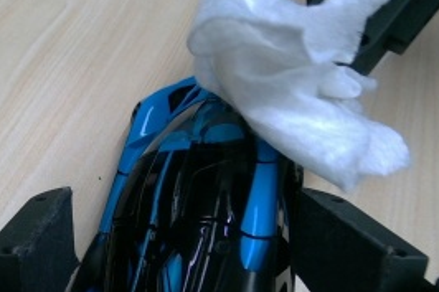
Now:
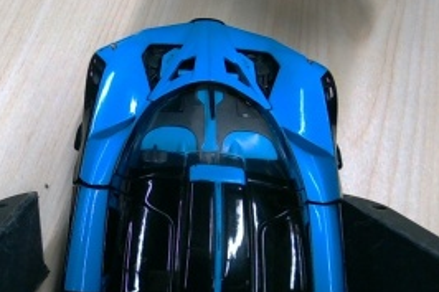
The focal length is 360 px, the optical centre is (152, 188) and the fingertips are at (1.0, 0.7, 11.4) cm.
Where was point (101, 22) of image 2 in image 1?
[149, 75]
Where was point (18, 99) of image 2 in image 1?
[86, 119]
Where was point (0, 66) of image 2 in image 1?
[76, 96]
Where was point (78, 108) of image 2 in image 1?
[126, 130]
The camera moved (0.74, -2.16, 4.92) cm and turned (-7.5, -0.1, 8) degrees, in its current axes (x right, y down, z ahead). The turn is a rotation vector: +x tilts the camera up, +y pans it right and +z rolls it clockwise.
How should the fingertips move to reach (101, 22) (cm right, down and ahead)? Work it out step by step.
Same point in image 1: (149, 75)
Lens distortion: small
Without the rotation = (149, 75) rotated by (7.5, 0.1, -8) degrees = (130, 22)
Disparity in x = 130 - 101 = 29 px
Pixels from centre = 130 - 152 = -22 px
Depth = (focal length × move right - pixels from centre × move ahead) / disparity = (360 × 0.74 - (-22) × 4.92) / 29 = (266.4 - (-108.24)) / 29 = 374.64 / 29 = 12.9 cm
Right of the camera = (x - centre x) × depth / focal length = (101 - 152) × 12.9 / 360 = -1.8 cm
Down from the camera = (y - centre y) × depth / focal length = (22 - 188) × 12.9 / 360 = -5.9 cm
Offset = (right, down, depth) - fingertips = (-1.8, -5.9, 12.9) - (1.0, 0.7, 11.4) = (-2.8, -6.6, 1.5) cm
Between the fingers? no
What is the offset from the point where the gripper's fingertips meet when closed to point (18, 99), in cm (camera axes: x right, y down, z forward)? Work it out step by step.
Same point in image 1: (86, 119)
Lens distortion: small
Without the rotation = (86, 119) rotated by (7.5, 0.1, -8) degrees = (72, 79)
Disparity in x = 72 - 18 = 54 px
Pixels from centre = 72 - 152 = -80 px
Depth = (focal length × move right - pixels from centre × move ahead) / disparity = (360 × 0.74 - (-80) × 4.92) / 54 = (266.4 - (-393.6)) / 54 = 660 / 54 = 12.2 cm
Right of the camera = (x - centre x) × depth / focal length = (18 - 152) × 12.2 / 360 = -4.5 cm
Down from the camera = (y - centre y) × depth / focal length = (99 - 188) × 12.2 / 360 = -3.0 cm
Offset = (right, down, depth) - fingertips = (-4.5, -3.0, 12.2) - (1.0, 0.7, 11.4) = (-5.5, -3.7, 0.8) cm
Between the fingers? no
